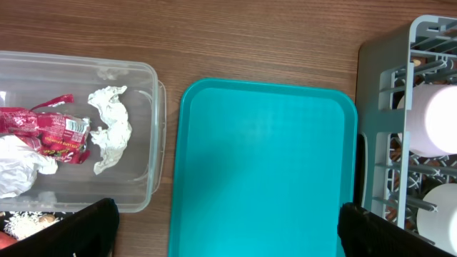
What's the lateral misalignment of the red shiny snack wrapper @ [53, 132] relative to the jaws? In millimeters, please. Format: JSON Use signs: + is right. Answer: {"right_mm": -267}
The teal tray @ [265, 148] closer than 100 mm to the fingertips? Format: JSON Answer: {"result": false}
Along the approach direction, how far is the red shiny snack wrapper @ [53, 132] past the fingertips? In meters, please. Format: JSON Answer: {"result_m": 0.239}
